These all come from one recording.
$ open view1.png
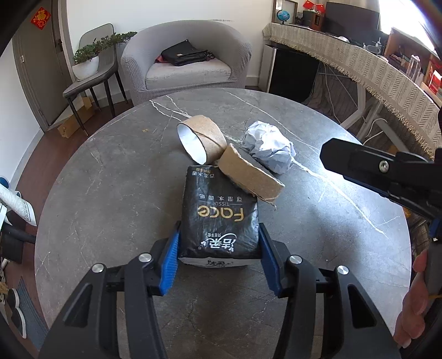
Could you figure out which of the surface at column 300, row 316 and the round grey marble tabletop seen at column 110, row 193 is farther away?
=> the round grey marble tabletop seen at column 110, row 193
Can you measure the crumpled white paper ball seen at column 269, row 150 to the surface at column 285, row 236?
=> 7.0 centimeters
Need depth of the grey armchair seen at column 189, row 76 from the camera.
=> 76.4 centimeters
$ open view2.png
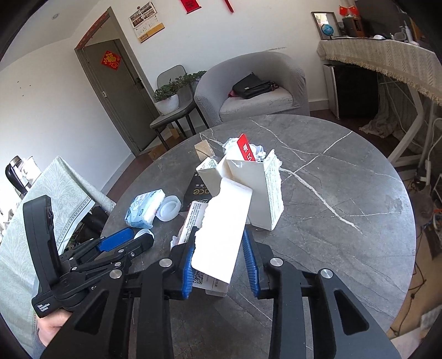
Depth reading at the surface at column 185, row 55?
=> 123.1 centimeters
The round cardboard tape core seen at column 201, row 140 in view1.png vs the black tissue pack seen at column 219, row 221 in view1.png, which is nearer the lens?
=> the black tissue pack
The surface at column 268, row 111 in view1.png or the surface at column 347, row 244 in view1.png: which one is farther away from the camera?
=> the surface at column 268, row 111 in view1.png
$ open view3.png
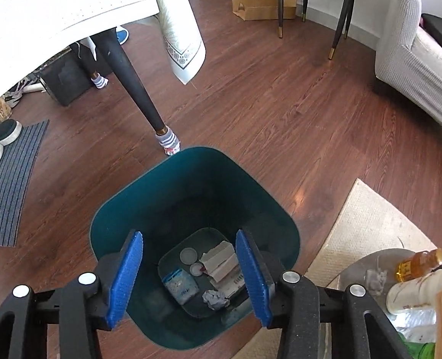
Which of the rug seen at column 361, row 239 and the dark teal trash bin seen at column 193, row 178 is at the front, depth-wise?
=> the dark teal trash bin
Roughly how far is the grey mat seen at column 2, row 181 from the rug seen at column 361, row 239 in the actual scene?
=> 124.5 centimeters
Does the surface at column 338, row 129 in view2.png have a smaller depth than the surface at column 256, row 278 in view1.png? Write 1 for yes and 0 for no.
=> 0
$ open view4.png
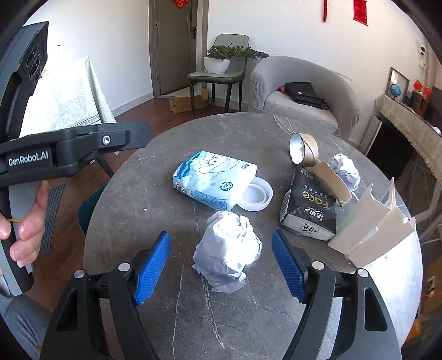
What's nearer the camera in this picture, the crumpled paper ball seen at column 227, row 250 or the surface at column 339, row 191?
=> the crumpled paper ball seen at column 227, row 250
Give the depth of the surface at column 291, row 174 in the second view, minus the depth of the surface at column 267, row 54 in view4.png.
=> -86.0 centimeters
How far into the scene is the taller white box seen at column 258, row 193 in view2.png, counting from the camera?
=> 12.8 centimeters
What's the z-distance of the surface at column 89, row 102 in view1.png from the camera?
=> 110.1 centimeters
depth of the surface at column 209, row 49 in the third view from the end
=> 116.9 centimeters
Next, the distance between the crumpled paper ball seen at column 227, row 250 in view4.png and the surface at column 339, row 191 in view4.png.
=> 13.3 centimeters
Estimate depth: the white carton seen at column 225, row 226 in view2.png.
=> 10.5 centimeters
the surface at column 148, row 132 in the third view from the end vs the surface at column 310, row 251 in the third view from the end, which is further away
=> the surface at column 148, row 132 in the third view from the end
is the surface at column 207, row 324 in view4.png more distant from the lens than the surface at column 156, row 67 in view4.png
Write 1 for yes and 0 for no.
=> 0
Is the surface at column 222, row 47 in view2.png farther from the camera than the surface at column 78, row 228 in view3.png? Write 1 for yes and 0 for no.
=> 1
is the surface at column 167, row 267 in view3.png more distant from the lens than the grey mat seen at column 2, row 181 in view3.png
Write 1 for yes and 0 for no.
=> 0
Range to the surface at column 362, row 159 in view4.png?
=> 25.2 centimeters
